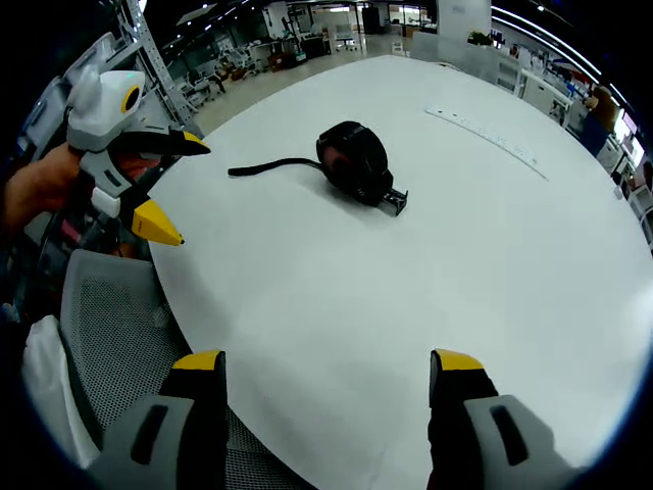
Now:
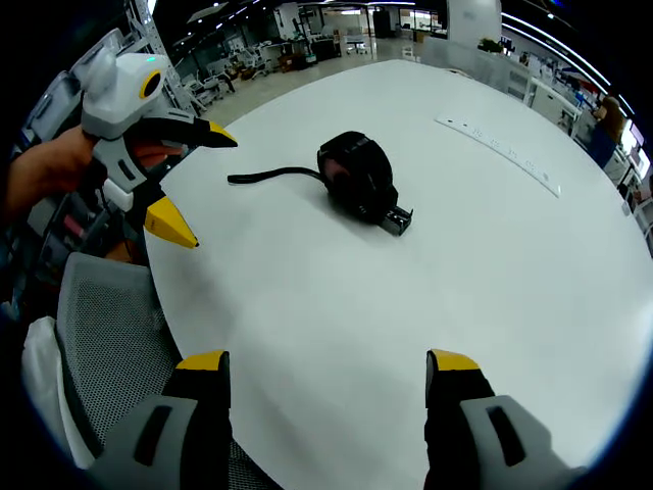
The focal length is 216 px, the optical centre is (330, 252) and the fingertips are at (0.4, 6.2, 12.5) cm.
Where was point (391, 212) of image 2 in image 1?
[387, 194]
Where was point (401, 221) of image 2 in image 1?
[397, 202]
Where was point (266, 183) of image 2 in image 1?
[266, 174]
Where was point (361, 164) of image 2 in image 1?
[358, 151]
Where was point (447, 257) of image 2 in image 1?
[442, 235]
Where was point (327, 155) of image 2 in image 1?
[326, 143]
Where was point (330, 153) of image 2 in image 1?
[328, 141]
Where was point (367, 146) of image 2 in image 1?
[363, 133]
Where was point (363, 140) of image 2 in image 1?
[359, 128]
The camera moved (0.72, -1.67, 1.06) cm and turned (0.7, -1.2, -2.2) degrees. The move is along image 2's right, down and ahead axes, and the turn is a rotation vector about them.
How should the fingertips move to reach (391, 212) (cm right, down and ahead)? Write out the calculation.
Same point in image 1: (387, 194)
Lens distortion: too large to triangulate
Estimated depth: about 22.5 cm
Right of the camera: about 6.6 cm
Down from the camera: about -4.2 cm
Offset = (right, down, depth) - fingertips = (6.6, -4.2, 22.5) - (0.4, 6.2, 12.5) = (6.2, -10.4, 10.0) cm
Would closing now pinch that exact spot? no
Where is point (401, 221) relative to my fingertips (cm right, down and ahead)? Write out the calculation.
Same point in image 1: (397, 202)
Lens distortion: too large to triangulate
Estimated depth: about 21.9 cm
Right of the camera: about 7.5 cm
Down from the camera: about -3.2 cm
Offset = (right, down, depth) - fingertips = (7.5, -3.2, 21.9) - (0.4, 6.2, 12.5) = (7.1, -9.4, 9.4) cm
Would closing now pinch that exact spot? no
